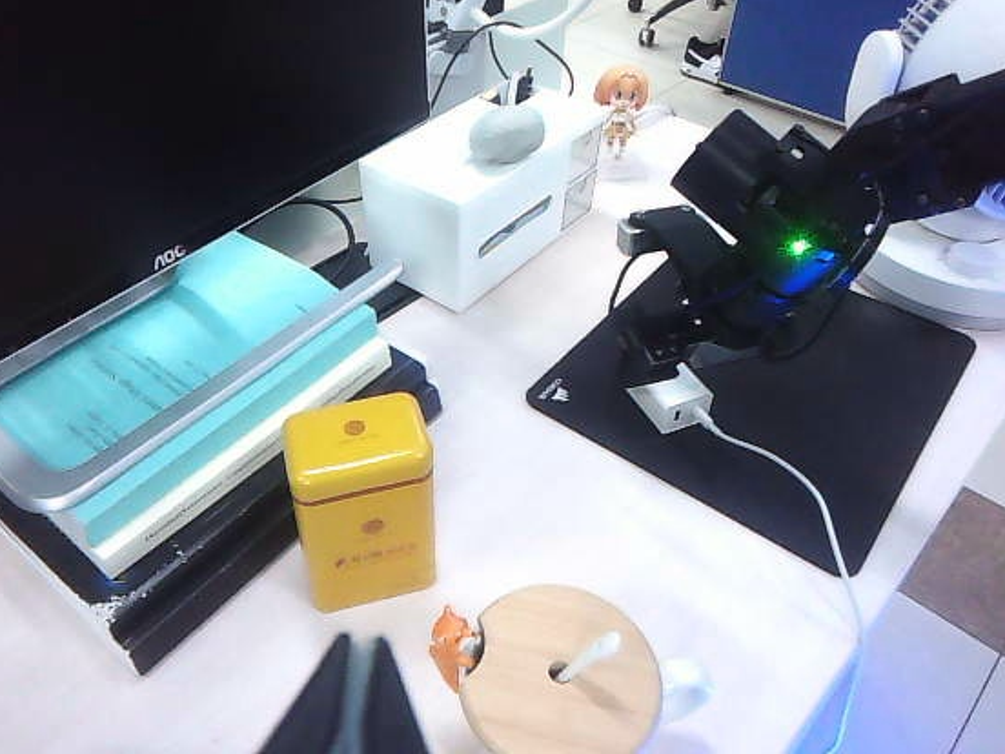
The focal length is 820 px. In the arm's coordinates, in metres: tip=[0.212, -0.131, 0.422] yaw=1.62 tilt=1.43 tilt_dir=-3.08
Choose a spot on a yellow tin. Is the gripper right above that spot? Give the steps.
Yellow tin: at (359, 458)
Where the gripper would land: below the picture
Gap right in the picture: about -0.061 m
Gap up in the picture: about 0.275 m
Picture right, in the arm's axes = (cos(yaw), sin(yaw)) = (cos(1.62), sin(1.62)) = (-0.049, 0.999)
Picture up, in the arm's axes = (-sin(yaw), cos(yaw)) = (-0.999, -0.049)
Move = gap right * picture right + gap up * picture up = -0.061 * (-0.049, 0.999) + 0.275 * (-0.999, -0.049) = (-0.272, -0.074) m
Target = tip + move = (0.212, -0.131) + (-0.272, -0.074) = (-0.060, -0.205) m
Length of the move = sqrt((-0.272)^2 + (-0.074)^2) = 0.282 m
Lined up (within 0.02 m)? 0.282 >= 0.02, so no
